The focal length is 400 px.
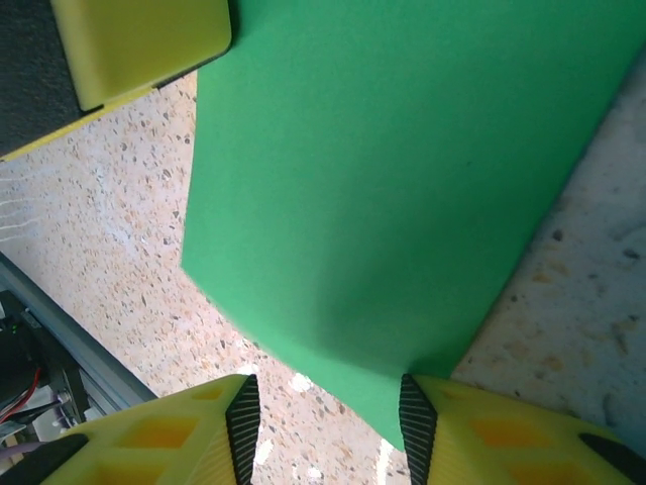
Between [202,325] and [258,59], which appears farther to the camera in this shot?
[202,325]

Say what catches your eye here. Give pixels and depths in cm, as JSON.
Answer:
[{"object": "paper", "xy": [404, 172], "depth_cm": 7.7}]

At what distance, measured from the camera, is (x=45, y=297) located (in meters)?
0.34

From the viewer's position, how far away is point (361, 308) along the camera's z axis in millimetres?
96

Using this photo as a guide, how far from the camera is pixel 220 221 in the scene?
0.12 metres

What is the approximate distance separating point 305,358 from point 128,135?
105 mm

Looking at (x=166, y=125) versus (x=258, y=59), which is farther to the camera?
(x=166, y=125)

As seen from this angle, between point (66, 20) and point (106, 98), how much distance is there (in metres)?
0.01

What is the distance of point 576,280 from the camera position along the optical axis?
6.3 cm

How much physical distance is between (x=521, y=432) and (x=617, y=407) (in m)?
0.02

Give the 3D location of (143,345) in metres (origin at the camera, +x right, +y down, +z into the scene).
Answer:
(-0.094, 0.051, 0.205)

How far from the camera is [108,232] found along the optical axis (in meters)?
0.19

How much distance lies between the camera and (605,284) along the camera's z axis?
6.1cm

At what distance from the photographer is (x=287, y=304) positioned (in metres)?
0.11

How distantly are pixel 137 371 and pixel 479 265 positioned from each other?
0.704 feet

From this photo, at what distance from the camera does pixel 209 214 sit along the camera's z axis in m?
0.13

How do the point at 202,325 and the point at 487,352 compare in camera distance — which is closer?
the point at 487,352

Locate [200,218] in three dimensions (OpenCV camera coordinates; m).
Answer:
(-0.041, -0.009, 0.131)
